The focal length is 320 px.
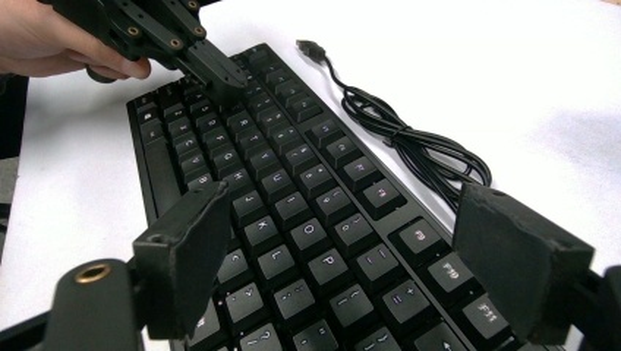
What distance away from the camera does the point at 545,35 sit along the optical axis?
255 mm

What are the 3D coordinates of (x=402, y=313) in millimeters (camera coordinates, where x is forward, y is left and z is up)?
(121, -35, -53)

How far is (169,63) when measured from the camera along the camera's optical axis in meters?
0.21

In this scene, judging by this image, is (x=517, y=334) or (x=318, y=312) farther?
(x=318, y=312)

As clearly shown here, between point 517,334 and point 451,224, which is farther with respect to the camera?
point 451,224

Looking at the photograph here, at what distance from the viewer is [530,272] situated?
68mm

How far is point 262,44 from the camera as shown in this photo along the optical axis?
0.919 ft

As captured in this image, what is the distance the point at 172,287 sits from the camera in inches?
2.39

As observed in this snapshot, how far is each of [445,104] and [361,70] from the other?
77 millimetres

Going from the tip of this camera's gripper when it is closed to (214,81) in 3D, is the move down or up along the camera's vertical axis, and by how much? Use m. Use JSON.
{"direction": "up", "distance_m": 0.068}

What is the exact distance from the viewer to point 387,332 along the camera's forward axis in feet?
0.39

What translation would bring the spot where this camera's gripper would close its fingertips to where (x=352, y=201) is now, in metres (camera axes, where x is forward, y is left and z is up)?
(0.049, -0.012, -0.006)

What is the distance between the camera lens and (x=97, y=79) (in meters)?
0.26

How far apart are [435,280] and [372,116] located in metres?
0.12

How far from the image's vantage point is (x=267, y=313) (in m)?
0.13

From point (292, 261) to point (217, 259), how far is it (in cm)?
6.6

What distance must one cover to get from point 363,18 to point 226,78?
0.19 metres

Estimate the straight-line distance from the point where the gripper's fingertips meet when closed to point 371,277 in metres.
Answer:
0.04

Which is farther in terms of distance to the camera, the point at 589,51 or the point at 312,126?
the point at 589,51

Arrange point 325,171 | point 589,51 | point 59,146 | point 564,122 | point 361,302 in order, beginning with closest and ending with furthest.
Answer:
point 361,302 < point 325,171 < point 564,122 < point 589,51 < point 59,146

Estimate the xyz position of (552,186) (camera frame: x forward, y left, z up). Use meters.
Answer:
(0.169, -0.130, -0.006)

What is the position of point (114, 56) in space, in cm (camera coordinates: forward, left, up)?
(20.4, 12.6, 7.7)

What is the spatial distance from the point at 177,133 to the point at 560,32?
0.31 m

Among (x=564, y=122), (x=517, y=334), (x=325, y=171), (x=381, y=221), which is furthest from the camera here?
(x=564, y=122)

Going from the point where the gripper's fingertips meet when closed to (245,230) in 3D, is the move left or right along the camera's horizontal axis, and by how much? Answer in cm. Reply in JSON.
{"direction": "left", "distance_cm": 4.1}

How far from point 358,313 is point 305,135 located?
110 millimetres

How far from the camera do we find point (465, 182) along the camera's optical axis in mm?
173
